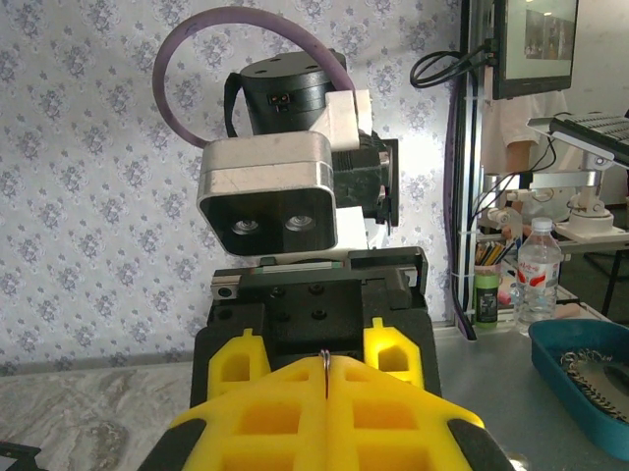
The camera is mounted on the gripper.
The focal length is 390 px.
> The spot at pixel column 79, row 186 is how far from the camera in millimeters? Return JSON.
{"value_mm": 704}
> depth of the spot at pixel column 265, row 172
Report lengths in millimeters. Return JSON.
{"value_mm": 115}
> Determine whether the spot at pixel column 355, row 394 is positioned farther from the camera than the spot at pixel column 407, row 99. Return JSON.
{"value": false}
